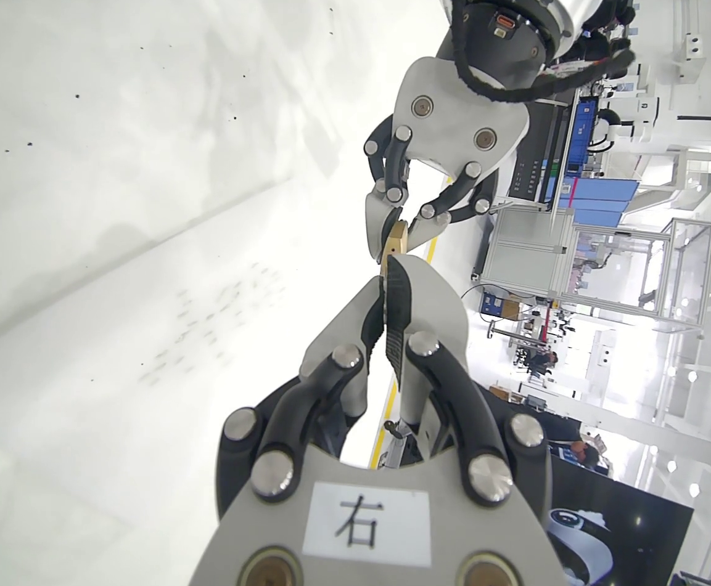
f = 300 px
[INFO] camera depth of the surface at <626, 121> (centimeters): 288.1
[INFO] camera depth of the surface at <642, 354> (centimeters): 461.5
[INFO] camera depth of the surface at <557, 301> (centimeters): 283.0
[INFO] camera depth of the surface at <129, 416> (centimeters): 24.1
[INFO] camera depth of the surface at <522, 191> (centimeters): 264.2
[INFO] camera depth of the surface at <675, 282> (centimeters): 252.1
